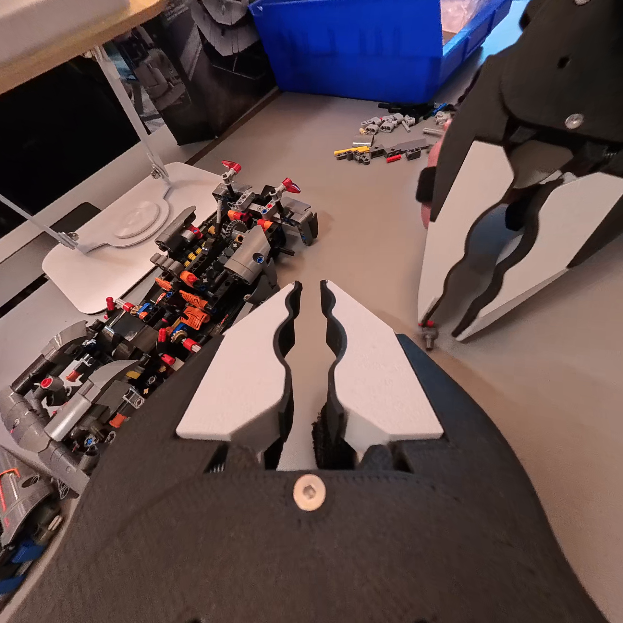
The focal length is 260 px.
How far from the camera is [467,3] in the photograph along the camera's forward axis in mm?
339

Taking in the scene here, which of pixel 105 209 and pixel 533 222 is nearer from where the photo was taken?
pixel 533 222

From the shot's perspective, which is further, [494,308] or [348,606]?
[494,308]

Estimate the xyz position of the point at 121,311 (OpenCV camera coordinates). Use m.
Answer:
(-0.145, 0.000, 0.199)

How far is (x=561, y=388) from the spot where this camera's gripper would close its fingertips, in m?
0.16

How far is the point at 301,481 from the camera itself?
0.05 meters

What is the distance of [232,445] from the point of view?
0.203 feet

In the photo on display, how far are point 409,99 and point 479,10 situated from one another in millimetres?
138

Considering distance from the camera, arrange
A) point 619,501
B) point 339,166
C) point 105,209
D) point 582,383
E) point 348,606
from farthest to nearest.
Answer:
point 105,209 → point 339,166 → point 582,383 → point 619,501 → point 348,606

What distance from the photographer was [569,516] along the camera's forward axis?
12.9 centimetres

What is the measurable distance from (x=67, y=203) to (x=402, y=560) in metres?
0.56

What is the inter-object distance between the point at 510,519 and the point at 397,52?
0.43 m

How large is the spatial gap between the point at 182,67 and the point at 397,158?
0.30m

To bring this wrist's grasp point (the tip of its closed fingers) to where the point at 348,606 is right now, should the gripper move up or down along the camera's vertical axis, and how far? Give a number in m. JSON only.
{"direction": "down", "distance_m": 0.057}

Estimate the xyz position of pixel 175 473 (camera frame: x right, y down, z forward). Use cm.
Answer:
(-2.9, 3.4, 5.6)

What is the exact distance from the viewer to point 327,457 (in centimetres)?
16.1

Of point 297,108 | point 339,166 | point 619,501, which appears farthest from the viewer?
point 297,108

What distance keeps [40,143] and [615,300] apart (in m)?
1.12

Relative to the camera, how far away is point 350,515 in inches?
1.81

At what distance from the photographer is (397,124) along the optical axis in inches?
12.97

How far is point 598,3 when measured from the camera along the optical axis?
0.326 ft

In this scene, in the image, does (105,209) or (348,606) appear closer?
(348,606)

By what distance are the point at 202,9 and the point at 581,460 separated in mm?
572

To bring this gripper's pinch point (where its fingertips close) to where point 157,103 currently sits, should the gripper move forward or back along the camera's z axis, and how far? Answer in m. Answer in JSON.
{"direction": "forward", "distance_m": 0.220}

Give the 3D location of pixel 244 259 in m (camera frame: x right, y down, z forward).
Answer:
(-0.051, -0.040, 0.199)

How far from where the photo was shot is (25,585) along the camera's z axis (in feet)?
0.52

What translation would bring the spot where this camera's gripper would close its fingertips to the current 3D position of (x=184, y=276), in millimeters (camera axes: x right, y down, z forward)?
(-95, -10, 44)
